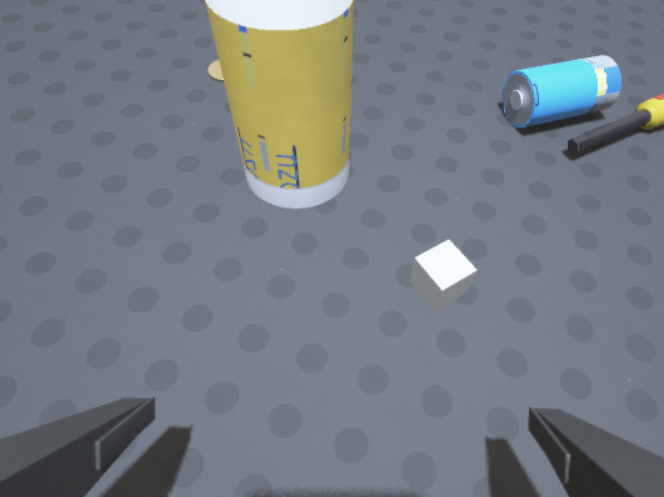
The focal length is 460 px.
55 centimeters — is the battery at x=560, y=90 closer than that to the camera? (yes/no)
yes

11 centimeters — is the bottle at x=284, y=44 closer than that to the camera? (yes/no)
no

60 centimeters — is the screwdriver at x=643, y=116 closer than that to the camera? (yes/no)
yes

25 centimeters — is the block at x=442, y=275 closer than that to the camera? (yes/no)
yes

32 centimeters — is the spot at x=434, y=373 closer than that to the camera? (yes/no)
yes

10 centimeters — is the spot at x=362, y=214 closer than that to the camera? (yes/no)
no

